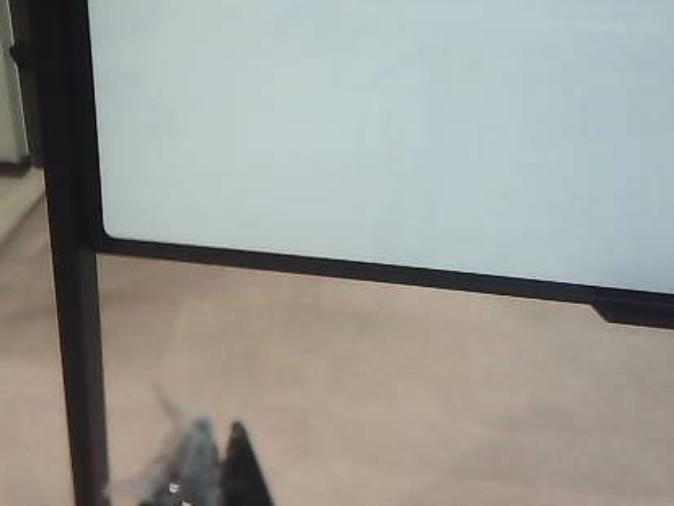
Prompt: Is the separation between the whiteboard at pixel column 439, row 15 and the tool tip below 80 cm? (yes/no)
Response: Yes

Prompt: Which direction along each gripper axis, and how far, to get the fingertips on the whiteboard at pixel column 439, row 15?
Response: 10.5 cm right, 7.8 cm down and 40.5 cm forward

